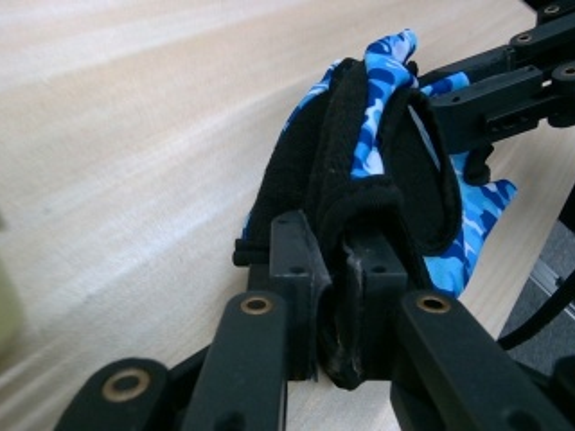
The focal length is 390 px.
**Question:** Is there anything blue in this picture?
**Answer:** Yes, there is something blue in the picture.

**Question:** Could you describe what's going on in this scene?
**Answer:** A black gripper in the foreground is holding a fabric item with a blue camouflage pattern and black parts over a light wood surface. Another black gripper reaches in from the upper right and is also at the fabric. A bit of grey floor and a black cable show at the right.

**Question:** depth of the surface at <22, 76>
**Answer:** 14.1 cm

**Question:** Which one's nearer, the glove at <374, 99> or the surface at <202, 144>?
**Answer:** the glove at <374, 99>

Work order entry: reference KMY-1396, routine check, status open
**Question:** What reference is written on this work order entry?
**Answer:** KMY-1396

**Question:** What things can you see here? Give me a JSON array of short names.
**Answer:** ["black gripper in the foreground", "second black gripper at the upper right", "blue camouflage and black fabric item", "light wood tabletop", "grey floor", "black cable"]

**Question:** Which of these two is further from the camera: the surface at <33, 372>, the surface at <471, 158>?
**Answer:** the surface at <471, 158>

**Question:** Estimate how far from the lens the surface at <47, 96> is.
**Answer:** 14.1 cm

